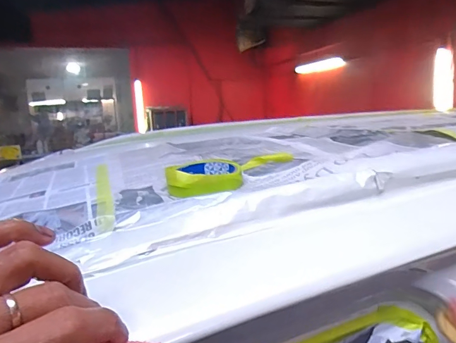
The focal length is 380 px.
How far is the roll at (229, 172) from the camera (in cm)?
47.6
